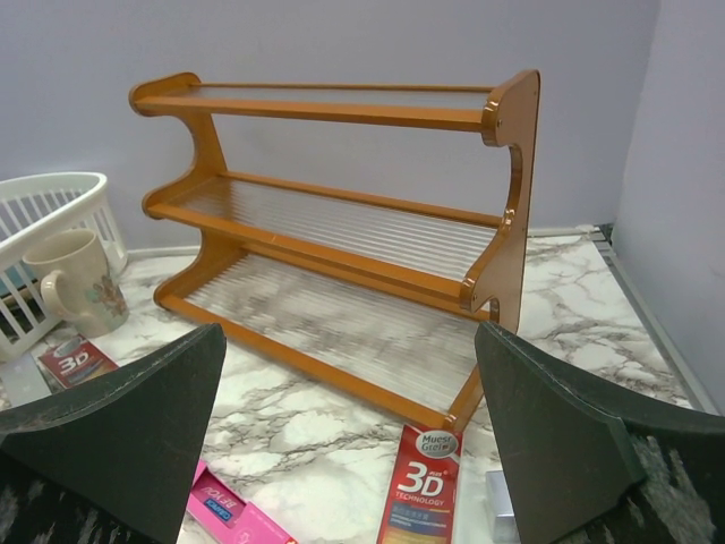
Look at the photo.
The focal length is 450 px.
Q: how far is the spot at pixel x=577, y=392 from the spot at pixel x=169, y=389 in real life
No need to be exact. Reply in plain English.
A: The straight-line distance between the spot at pixel x=169, y=389 and the spot at pixel x=577, y=392 is 9 centimetres.
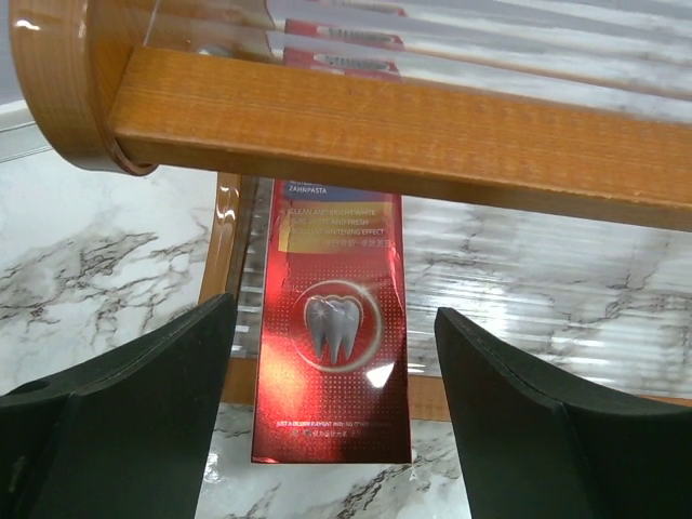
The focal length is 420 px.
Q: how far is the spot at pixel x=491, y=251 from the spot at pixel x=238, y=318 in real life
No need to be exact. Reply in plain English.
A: The straight-line distance between the spot at pixel x=238, y=318 and the spot at pixel x=491, y=251 is 15 centimetres.
